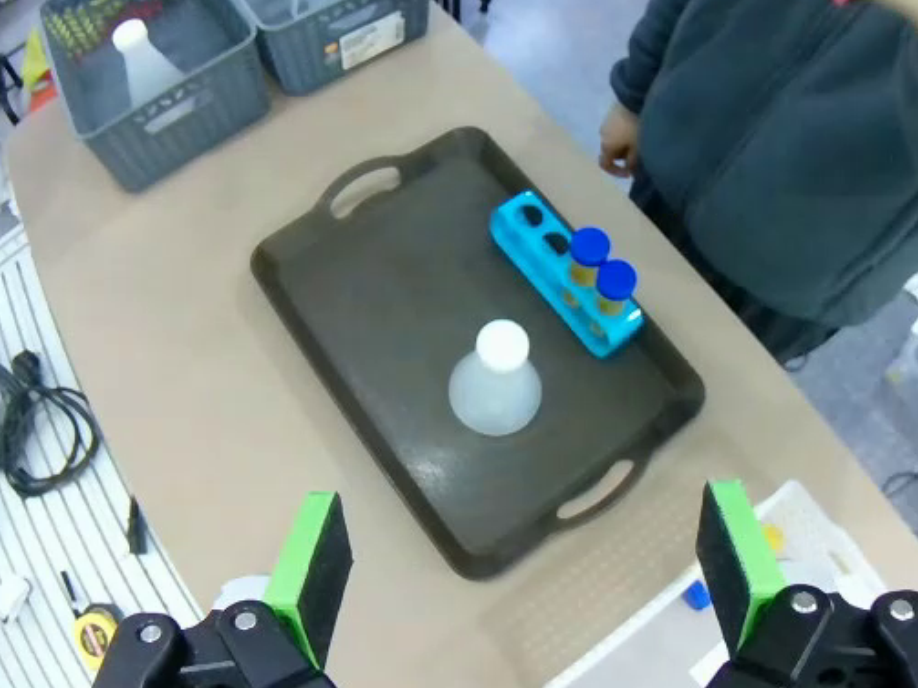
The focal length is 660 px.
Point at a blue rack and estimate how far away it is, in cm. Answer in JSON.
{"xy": [526, 229], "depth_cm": 61.8}
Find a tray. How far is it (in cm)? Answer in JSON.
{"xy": [385, 291], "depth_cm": 64.4}
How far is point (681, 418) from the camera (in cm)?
59.8
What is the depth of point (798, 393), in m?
0.639
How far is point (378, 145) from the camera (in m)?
0.716
